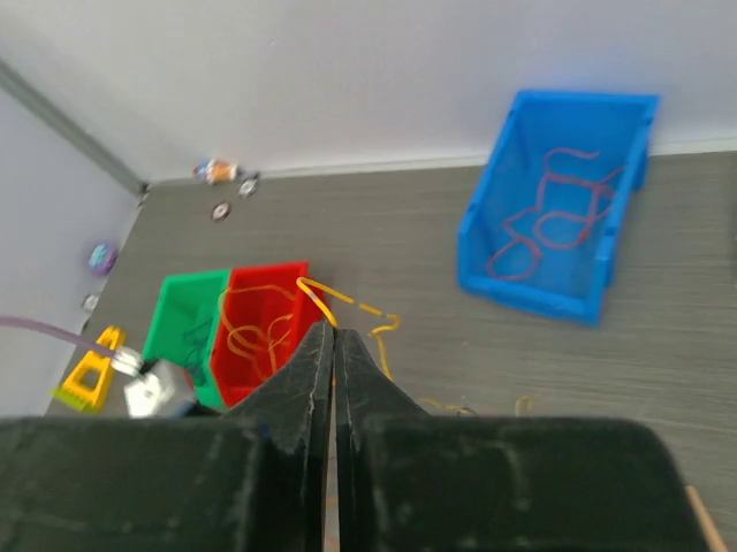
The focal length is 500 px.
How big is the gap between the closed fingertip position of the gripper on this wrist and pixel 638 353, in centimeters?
48.4

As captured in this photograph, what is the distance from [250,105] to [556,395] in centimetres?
57.9

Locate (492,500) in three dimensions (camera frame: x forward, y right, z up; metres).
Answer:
(0.031, 0.008, -0.014)

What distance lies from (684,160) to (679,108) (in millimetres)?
62

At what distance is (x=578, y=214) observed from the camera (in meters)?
0.617

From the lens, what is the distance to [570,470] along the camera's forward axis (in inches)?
1.29

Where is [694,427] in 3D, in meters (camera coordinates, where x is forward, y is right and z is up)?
(0.484, 0.309, -0.144)

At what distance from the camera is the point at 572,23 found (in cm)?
52.5

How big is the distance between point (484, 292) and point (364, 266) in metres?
0.190

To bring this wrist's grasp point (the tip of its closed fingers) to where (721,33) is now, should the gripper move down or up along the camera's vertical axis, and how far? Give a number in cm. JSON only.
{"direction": "up", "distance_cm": 25.6}

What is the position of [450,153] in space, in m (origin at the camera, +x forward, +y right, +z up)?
(0.740, 0.120, 0.180)

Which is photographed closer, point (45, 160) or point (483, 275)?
point (483, 275)

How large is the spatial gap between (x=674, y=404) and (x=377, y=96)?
499 millimetres

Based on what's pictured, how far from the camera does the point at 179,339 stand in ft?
2.389

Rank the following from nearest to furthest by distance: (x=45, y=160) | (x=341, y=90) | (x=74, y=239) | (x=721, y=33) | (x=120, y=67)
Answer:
1. (x=721, y=33)
2. (x=341, y=90)
3. (x=120, y=67)
4. (x=45, y=160)
5. (x=74, y=239)

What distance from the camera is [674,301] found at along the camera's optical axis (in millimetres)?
541

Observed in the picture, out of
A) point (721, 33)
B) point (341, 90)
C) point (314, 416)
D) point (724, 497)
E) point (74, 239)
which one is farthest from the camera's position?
point (74, 239)

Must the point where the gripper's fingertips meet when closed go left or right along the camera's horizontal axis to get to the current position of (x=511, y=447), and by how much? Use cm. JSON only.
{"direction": "right", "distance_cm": 2.0}

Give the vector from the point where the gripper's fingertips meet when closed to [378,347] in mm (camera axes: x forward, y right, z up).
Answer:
(486, 22, -74)

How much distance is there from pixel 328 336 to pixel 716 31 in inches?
22.65

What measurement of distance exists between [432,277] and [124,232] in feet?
2.146

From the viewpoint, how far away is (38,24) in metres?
0.687

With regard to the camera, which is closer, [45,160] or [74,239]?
[45,160]

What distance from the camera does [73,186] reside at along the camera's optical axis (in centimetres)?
90.5

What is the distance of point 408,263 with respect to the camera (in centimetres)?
68.2

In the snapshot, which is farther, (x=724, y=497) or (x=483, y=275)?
(x=483, y=275)

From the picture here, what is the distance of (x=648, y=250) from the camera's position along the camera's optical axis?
22.68 inches
